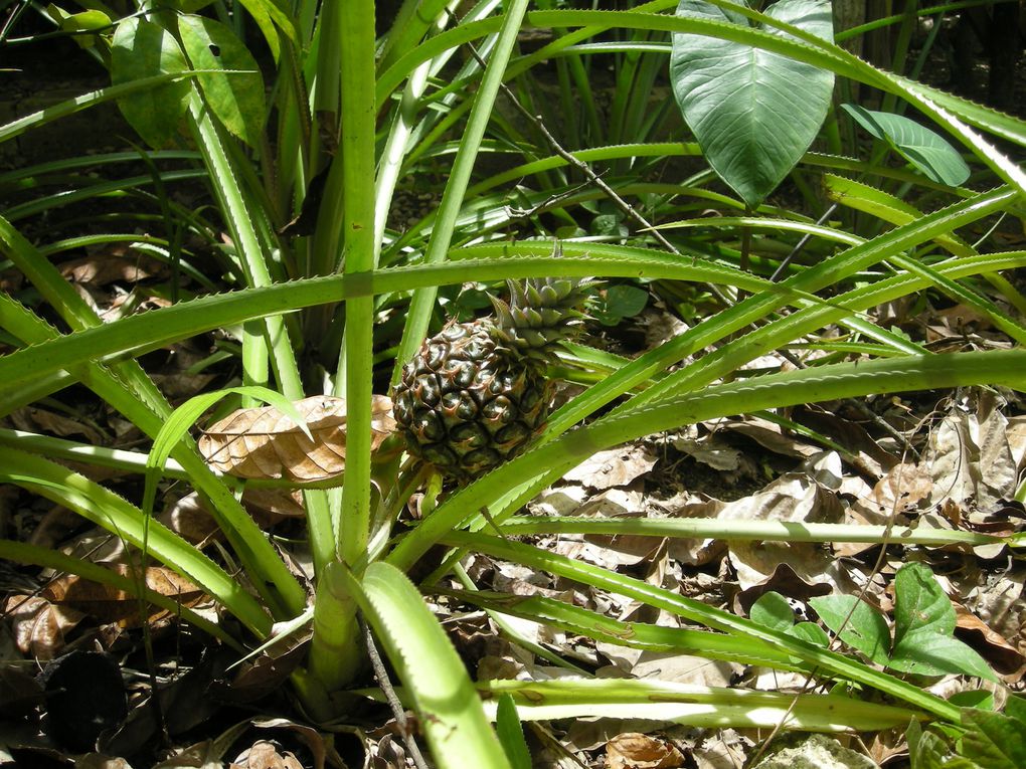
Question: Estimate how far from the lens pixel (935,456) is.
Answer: 1.295 m

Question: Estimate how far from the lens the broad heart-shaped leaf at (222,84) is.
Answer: 0.980 m

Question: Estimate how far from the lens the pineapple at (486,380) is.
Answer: 0.910 m

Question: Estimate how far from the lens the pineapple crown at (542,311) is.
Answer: 0.912 m

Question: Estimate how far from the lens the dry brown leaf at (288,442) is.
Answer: 0.975 m

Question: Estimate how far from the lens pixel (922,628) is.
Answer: 0.949 m

